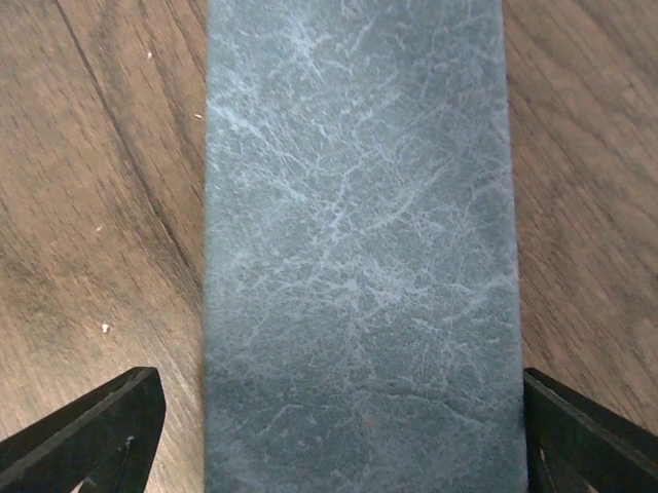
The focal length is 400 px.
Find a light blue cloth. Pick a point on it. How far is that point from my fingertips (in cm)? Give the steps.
Where the fingertips would meet: pixel (333, 391), depth ≈ 9.5 cm
Light blue cloth: pixel (364, 334), depth ≈ 7.8 cm
Forward = object depth − fingertip depth = 7.8 − 9.5 = -1.7 cm
Right of the fingertips ≈ 0.6 cm
Down from the fingertips ≈ -1.7 cm
Distance = √(forward² + right² + down²) = √((-1.7)² + 0.6² + (-1.7)²) = 2.5 cm
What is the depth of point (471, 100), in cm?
8.3
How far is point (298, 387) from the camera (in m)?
0.08
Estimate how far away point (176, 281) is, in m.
0.12
